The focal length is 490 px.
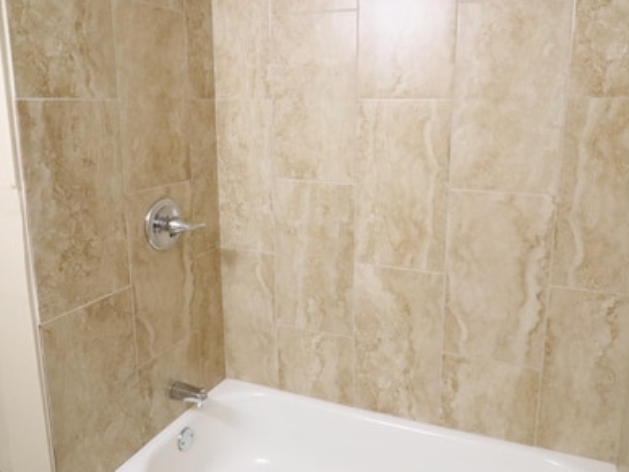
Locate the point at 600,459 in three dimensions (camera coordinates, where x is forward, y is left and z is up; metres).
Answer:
(1.49, -0.87, -0.68)

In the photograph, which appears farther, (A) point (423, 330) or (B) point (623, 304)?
(A) point (423, 330)

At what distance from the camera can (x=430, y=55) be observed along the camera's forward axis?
4.57 ft

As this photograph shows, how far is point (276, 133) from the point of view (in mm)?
1653

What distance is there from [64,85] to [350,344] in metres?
1.17

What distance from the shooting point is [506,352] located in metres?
1.51

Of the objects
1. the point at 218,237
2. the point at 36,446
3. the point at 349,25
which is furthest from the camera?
the point at 218,237

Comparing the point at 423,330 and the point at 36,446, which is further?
the point at 423,330

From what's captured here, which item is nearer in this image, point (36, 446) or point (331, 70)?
point (36, 446)

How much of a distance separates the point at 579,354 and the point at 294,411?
991 millimetres

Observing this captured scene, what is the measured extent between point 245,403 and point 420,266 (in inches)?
33.8

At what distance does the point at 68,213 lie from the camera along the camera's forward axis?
3.90 feet

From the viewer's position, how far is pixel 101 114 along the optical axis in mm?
1247

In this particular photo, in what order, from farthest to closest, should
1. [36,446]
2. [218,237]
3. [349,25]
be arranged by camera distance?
[218,237]
[349,25]
[36,446]

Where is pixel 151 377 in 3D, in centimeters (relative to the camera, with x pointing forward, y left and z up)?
(156, 50, -43)

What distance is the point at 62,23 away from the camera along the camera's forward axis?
1.11 m

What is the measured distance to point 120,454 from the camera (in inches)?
57.6

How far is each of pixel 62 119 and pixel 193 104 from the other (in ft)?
1.71

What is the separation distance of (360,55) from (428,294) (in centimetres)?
78

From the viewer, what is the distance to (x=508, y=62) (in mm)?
1321

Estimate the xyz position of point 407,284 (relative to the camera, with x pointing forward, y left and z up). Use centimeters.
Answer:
(159, -31, -15)

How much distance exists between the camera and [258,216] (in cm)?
176

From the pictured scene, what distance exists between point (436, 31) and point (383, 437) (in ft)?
4.35
